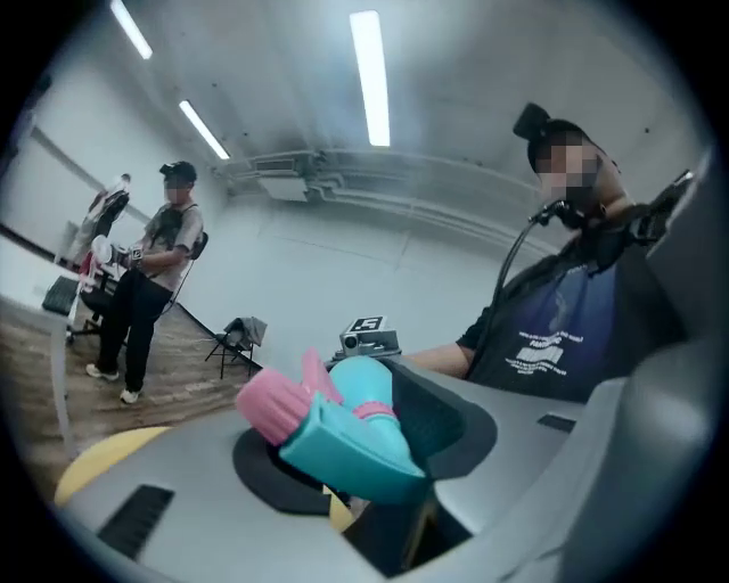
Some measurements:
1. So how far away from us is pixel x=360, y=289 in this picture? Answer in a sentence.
The camera sees pixel x=360, y=289 at a depth of 10.6 feet.
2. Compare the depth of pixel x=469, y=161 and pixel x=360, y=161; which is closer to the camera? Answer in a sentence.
For pixel x=469, y=161 versus pixel x=360, y=161, closer to the camera is pixel x=469, y=161.
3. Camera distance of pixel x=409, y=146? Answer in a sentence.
Pixel x=409, y=146 has a depth from the camera of 8.8 feet.
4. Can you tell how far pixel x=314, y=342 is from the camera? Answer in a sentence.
The range from the camera to pixel x=314, y=342 is 10.1 feet.
